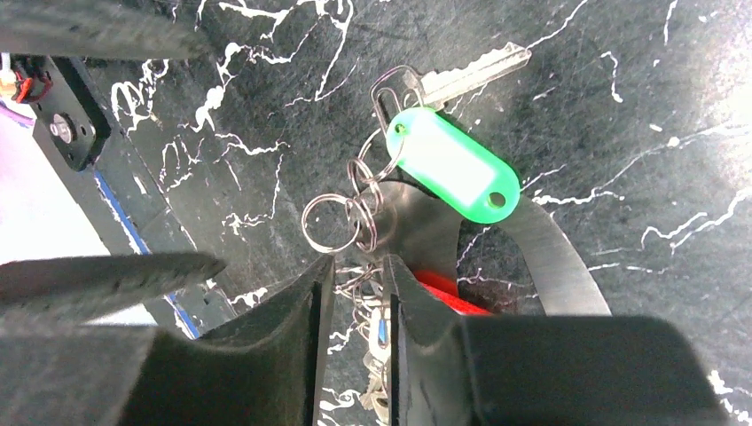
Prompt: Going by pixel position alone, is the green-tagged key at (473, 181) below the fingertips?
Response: no

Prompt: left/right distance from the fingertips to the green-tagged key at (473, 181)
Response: right: 1.5 inches

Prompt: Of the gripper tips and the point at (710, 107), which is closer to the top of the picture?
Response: the point at (710, 107)

